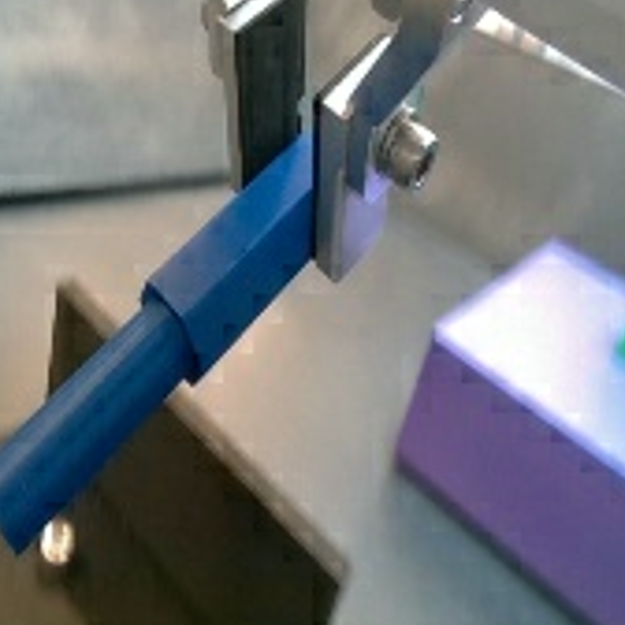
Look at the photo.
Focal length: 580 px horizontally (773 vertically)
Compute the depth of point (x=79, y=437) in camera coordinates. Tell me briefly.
Along the camera's viewing axis, point (x=79, y=437) is 4.3in out.
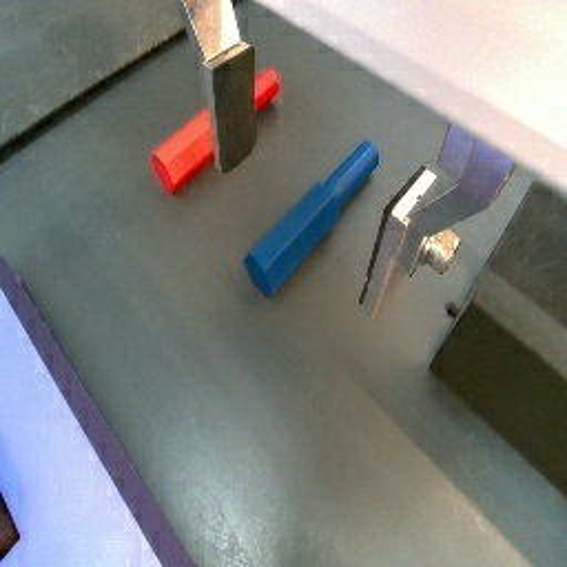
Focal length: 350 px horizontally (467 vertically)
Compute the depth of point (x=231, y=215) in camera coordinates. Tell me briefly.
Along the camera's viewing axis, point (x=231, y=215) is 8.4in out.
